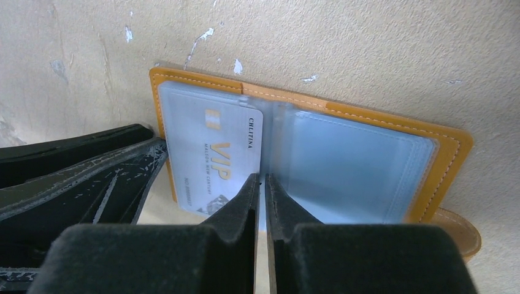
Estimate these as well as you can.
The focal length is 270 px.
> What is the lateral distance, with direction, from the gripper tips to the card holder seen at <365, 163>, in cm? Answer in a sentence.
To line the gripper up with the card holder seen at <365, 163>, it needs to move 4.7 cm to the right.
